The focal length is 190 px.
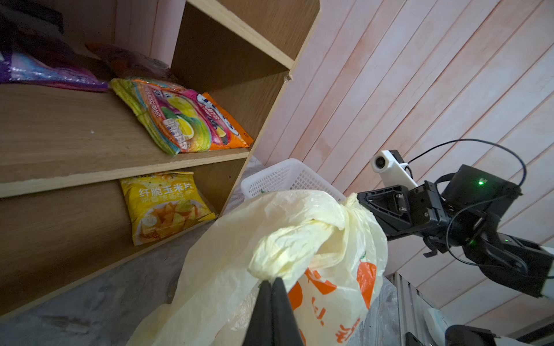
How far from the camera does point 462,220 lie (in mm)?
307

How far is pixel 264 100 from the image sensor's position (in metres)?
0.316

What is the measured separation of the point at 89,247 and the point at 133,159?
155 millimetres

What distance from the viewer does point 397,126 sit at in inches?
23.37

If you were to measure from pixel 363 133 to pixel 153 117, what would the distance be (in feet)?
2.001

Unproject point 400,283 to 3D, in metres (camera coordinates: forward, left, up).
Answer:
(0.607, -0.405, -0.309)

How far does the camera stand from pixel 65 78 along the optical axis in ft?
0.710

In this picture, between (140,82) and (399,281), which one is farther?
(399,281)

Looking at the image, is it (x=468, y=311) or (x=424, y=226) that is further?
(x=468, y=311)

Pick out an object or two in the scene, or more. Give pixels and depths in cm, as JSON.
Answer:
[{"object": "yellow packet", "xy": [166, 206], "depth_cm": 33.6}]

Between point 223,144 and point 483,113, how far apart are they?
2.175 feet

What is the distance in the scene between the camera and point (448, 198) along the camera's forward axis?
319 millimetres

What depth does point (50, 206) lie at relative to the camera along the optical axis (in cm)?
26.7

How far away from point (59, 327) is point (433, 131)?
2.693 ft

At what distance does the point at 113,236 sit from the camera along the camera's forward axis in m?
0.280

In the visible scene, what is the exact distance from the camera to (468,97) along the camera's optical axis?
508 mm

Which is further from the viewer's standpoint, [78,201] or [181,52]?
[181,52]

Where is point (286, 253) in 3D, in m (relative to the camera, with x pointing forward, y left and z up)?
(0.095, -0.007, -0.034)
